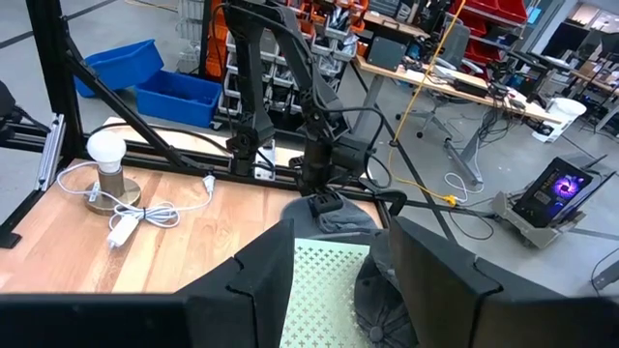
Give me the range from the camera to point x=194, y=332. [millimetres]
36 millimetres.
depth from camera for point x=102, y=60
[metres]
2.200 metres.
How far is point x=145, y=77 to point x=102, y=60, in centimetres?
30.1 centimetres.
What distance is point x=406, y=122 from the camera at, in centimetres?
383.1 centimetres.
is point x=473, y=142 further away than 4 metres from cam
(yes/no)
No.
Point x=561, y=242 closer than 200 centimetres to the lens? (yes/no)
No.
